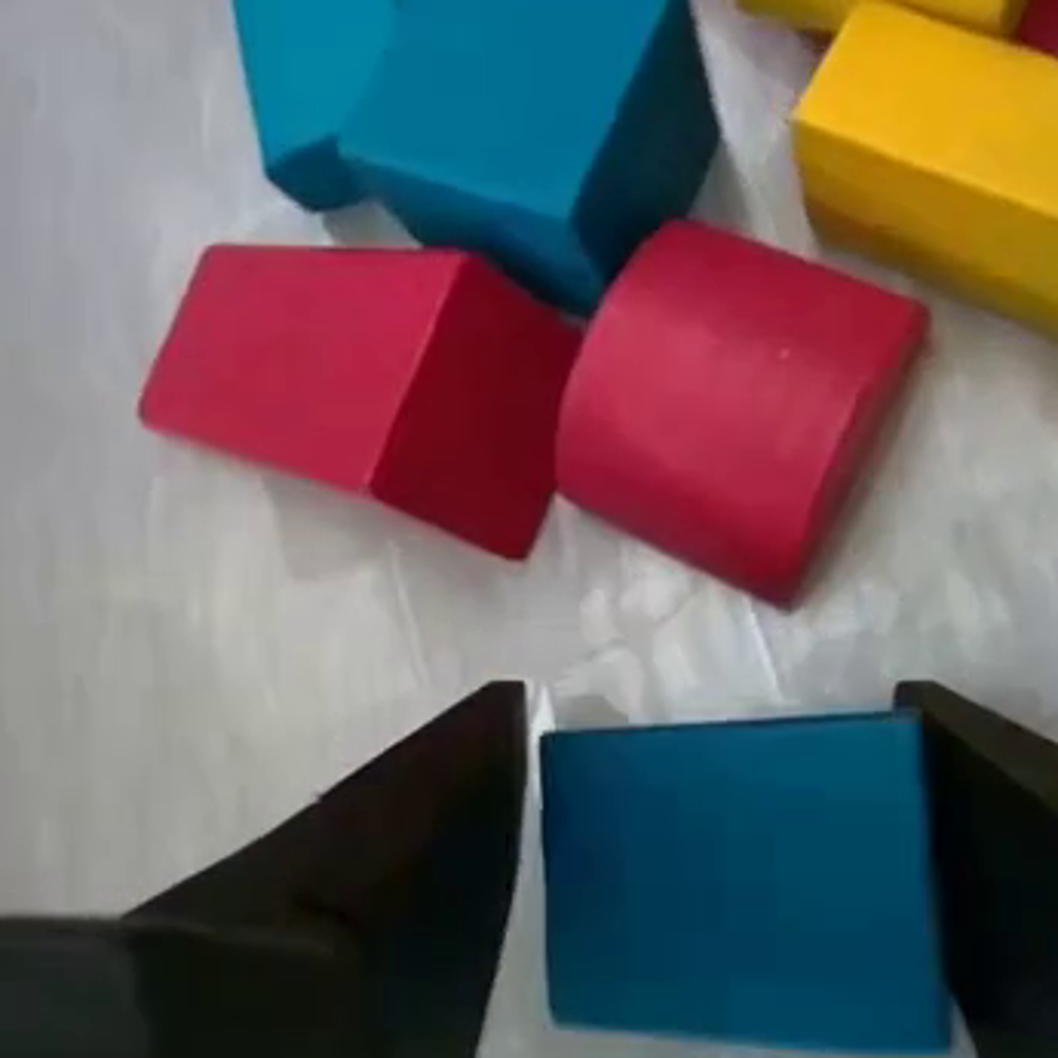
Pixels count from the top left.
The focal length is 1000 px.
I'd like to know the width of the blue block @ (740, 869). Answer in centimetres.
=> Best guess: 3.4 centimetres.
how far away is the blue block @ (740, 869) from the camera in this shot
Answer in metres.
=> Close to 0.086 metres.
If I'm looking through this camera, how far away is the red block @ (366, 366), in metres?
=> Roughly 0.107 metres from the viewpoint.
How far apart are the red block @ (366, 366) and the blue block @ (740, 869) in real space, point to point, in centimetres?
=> I get 6.4 centimetres.
